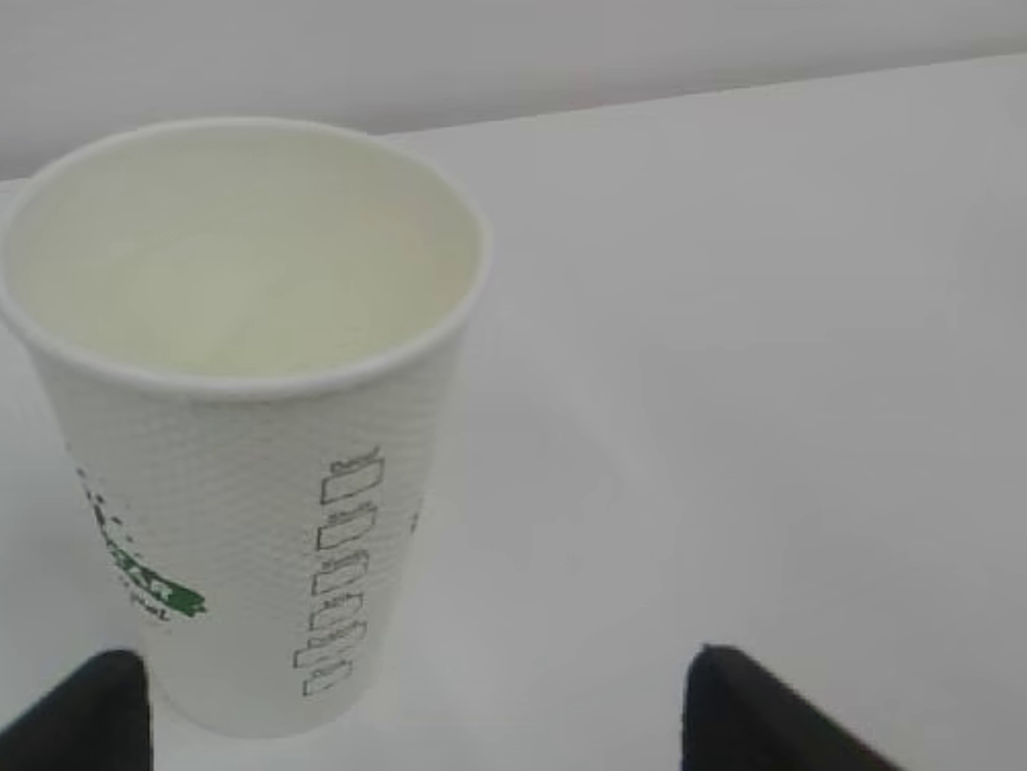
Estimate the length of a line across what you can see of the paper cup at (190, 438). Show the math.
True size ≈ 10.2 cm
Opposite edges: (142, 610), (280, 121)
Size in pixels = √((280 - 142)² + (610 - 121)²) = 508 px
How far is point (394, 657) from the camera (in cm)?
25.5
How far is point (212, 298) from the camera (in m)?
0.224
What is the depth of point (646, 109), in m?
0.505
